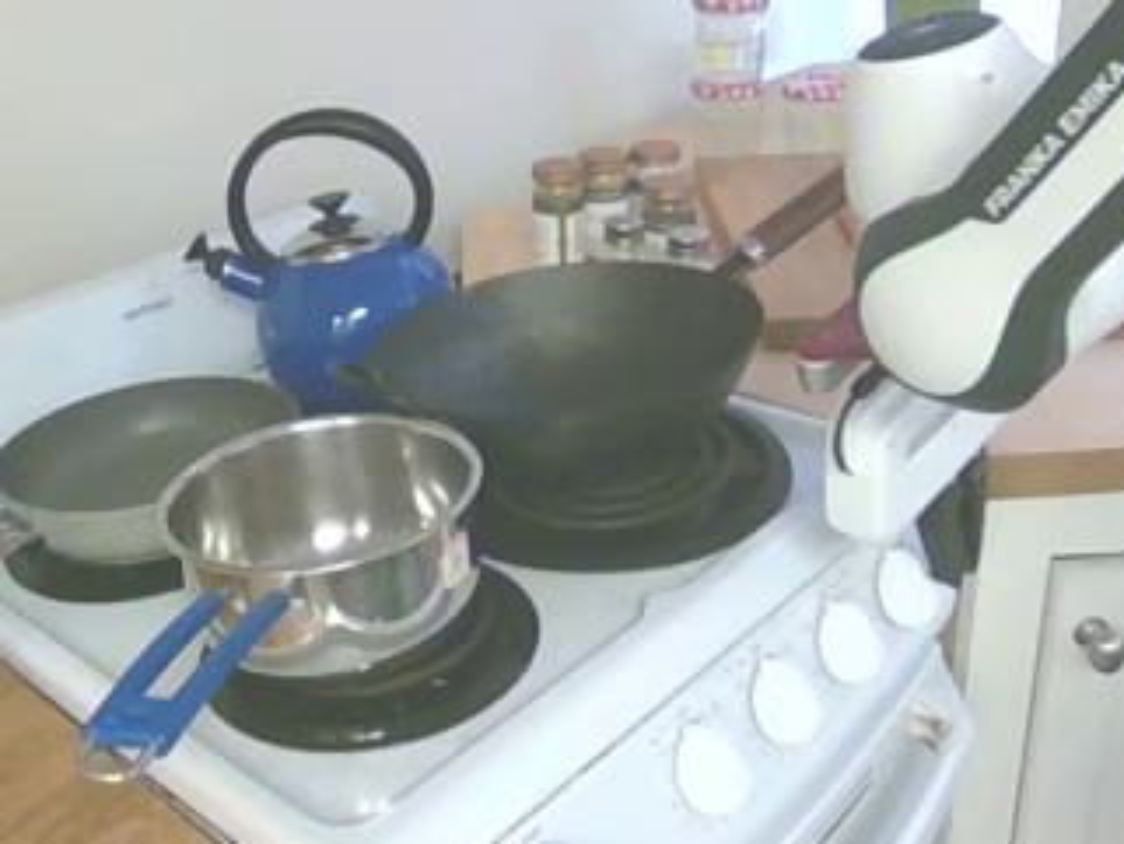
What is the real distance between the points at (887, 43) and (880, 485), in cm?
22.2
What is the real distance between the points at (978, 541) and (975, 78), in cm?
31.3
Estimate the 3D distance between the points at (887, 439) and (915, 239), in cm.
16.2
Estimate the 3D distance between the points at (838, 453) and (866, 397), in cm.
3.3
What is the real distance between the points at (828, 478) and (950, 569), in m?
0.154
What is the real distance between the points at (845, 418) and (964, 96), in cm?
16.9
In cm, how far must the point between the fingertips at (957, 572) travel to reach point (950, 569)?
1.4
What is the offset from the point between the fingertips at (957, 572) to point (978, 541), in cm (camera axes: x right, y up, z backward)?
0.6, 2.2, 1.6
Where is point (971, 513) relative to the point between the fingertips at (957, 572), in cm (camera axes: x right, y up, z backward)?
-0.3, 4.1, 3.1
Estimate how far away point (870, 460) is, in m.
0.703
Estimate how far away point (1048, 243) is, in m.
0.526
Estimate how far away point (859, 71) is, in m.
0.670
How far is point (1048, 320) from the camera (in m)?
0.544
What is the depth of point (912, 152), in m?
0.659
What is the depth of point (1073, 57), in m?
0.496
